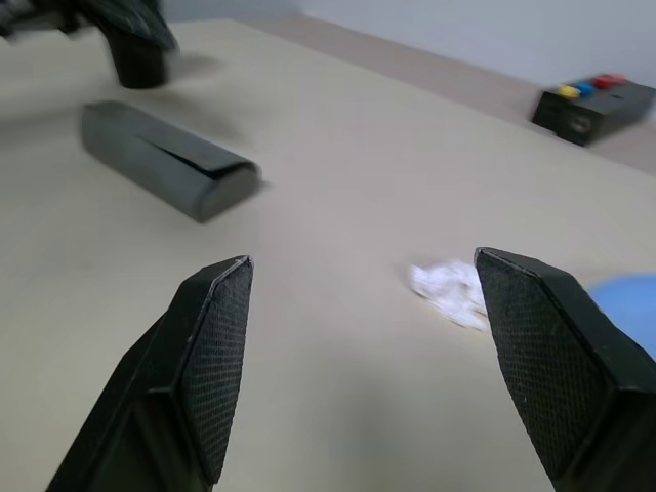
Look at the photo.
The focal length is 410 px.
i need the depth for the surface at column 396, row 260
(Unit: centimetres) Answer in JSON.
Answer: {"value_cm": 26.8}
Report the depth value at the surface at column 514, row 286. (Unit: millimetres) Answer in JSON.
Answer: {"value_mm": 82}
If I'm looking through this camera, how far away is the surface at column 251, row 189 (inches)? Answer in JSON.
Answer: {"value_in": 12.5}
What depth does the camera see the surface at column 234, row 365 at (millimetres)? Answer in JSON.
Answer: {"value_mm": 81}
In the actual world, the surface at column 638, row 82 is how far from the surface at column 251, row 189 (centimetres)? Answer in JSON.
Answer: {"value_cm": 55.0}
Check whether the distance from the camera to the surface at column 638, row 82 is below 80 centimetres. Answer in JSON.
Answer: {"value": true}
